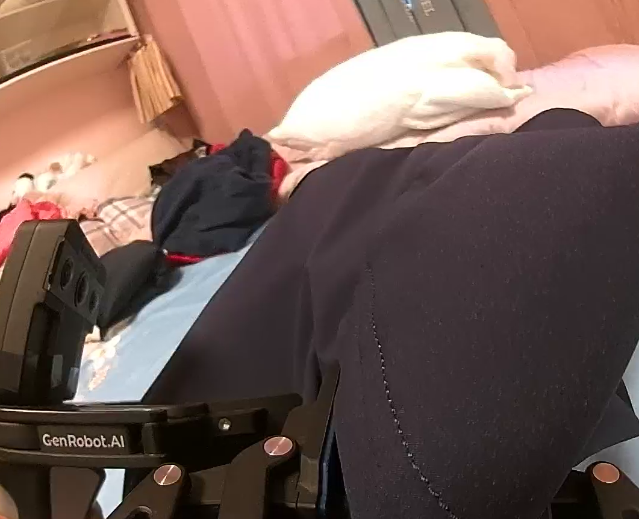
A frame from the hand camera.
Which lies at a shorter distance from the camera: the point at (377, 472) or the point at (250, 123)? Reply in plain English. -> In the comparison between the point at (377, 472) and the point at (250, 123), the closer to the camera is the point at (377, 472).
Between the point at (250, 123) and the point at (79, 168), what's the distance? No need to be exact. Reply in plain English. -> The segment joining the point at (250, 123) and the point at (79, 168) has a length of 76 cm.
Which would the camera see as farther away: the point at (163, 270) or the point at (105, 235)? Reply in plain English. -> Checking the point at (163, 270) against the point at (105, 235), the farther from the camera turns out to be the point at (105, 235).
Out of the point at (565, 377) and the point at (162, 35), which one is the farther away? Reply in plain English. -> Comparing the point at (565, 377) with the point at (162, 35), the object at greater depth is the point at (162, 35).
